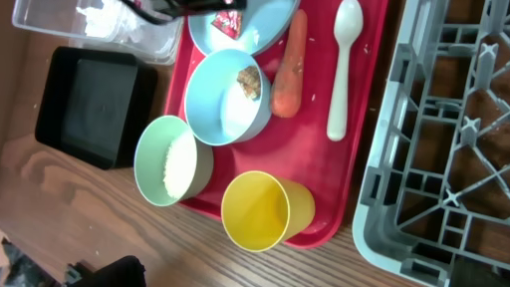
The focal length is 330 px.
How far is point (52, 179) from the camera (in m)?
0.638
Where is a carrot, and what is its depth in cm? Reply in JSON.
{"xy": [287, 84], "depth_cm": 36.0}
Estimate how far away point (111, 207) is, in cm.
54.2
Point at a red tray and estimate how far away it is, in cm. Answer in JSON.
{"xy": [292, 150], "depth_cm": 38.5}
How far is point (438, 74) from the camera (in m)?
0.315
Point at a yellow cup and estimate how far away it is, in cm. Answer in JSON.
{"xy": [267, 201], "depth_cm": 36.8}
